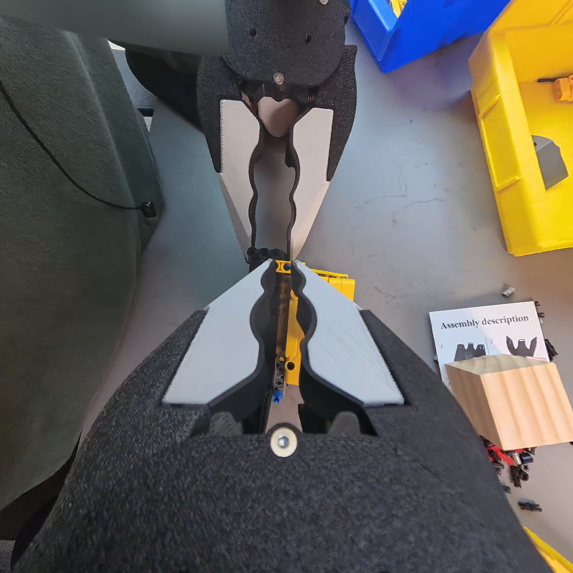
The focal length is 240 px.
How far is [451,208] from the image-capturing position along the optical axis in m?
0.247

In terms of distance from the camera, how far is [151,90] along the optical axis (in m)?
0.263

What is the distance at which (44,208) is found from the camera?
15.3 cm

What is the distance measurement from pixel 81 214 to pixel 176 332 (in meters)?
0.156

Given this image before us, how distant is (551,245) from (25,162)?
36.2 cm

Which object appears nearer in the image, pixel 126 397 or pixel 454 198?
pixel 126 397

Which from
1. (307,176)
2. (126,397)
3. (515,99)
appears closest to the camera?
(126,397)

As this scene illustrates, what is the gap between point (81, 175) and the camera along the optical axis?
171 mm

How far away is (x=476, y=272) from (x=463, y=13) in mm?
250

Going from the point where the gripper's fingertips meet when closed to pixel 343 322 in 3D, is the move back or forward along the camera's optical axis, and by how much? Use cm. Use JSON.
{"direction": "back", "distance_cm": 6.4}

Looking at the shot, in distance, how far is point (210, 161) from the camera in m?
0.260

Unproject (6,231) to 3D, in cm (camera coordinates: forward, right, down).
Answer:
(13.8, -16.1, -3.2)

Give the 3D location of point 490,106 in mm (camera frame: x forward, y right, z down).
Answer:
(216, 183, -162)

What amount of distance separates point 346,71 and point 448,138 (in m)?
0.181

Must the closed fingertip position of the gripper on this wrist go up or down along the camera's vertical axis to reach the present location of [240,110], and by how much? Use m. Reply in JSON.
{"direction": "up", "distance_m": 0.093}

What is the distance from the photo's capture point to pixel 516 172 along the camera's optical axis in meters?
0.202

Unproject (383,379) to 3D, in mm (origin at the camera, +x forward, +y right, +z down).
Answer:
(69, 28, 27)

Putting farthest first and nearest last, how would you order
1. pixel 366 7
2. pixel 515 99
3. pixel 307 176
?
1. pixel 366 7
2. pixel 515 99
3. pixel 307 176

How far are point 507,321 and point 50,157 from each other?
0.378 metres

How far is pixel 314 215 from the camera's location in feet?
0.564

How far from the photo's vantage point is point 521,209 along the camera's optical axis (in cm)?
20.1

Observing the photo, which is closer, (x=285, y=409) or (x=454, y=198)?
(x=285, y=409)

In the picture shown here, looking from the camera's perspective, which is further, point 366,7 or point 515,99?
point 366,7

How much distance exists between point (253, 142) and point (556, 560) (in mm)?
307

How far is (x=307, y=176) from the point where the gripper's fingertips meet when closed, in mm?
61

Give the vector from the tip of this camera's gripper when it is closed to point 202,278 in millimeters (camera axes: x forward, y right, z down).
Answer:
(92, -86, 6)

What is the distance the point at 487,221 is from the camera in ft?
0.802
